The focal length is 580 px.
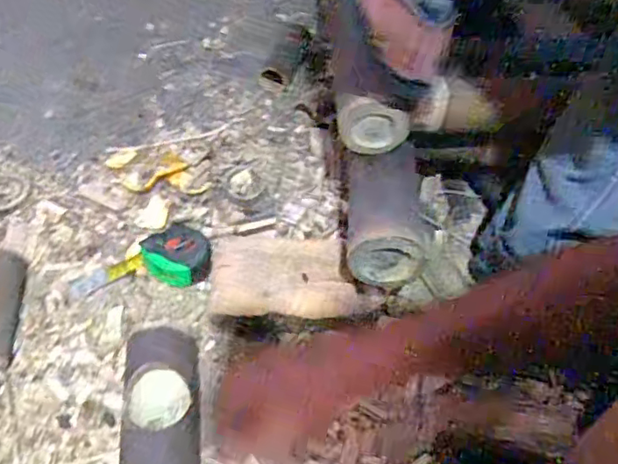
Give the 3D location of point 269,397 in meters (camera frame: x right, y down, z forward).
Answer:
(-0.044, 0.174, 0.627)

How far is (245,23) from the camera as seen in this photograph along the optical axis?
102.3 centimetres

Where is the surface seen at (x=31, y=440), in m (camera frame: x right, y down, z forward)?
(-0.285, 0.215, 0.575)

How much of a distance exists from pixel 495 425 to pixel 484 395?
3.0 centimetres

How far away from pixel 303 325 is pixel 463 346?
168mm

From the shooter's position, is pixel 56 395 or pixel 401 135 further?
pixel 401 135

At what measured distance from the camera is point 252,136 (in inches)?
34.07

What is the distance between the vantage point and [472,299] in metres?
0.693

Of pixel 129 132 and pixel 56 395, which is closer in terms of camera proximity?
pixel 56 395

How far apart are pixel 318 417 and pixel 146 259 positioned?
10.58 inches

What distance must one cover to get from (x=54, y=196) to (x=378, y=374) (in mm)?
480

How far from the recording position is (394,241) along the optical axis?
23.89 inches

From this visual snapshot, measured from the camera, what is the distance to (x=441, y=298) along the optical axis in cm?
70.2

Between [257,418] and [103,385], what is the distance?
170 mm

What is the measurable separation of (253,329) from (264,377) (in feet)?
0.172

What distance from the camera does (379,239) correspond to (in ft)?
1.985

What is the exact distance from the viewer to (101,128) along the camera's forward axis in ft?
2.799

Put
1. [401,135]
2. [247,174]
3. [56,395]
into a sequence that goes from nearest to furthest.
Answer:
[56,395], [401,135], [247,174]

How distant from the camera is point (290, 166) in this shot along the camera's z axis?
85.2 centimetres

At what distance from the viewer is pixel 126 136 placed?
85.1 cm

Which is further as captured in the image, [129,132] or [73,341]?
[129,132]

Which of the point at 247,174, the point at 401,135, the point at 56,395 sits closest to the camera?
the point at 56,395

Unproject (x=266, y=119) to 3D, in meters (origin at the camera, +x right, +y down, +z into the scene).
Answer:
(-0.067, -0.173, 0.894)
